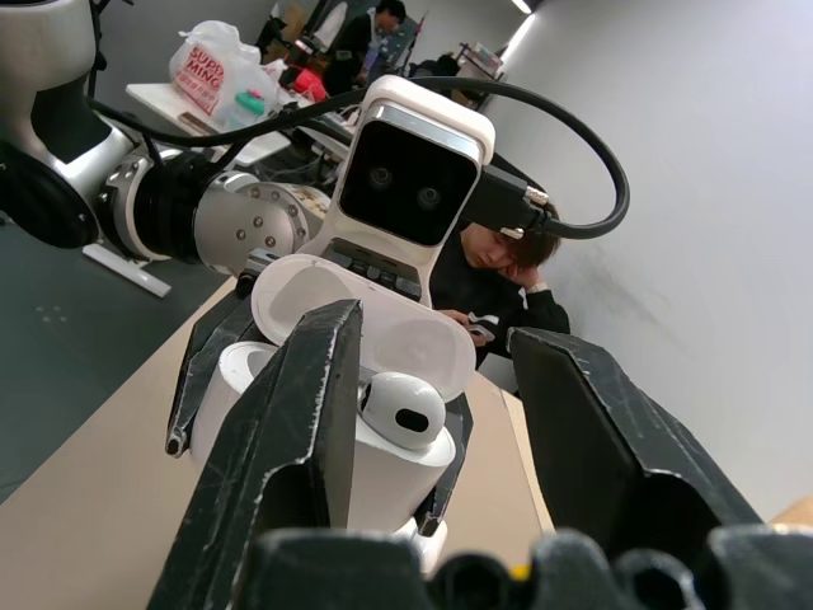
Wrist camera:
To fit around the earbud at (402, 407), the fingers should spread 2 cm.
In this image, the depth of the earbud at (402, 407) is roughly 10 cm.
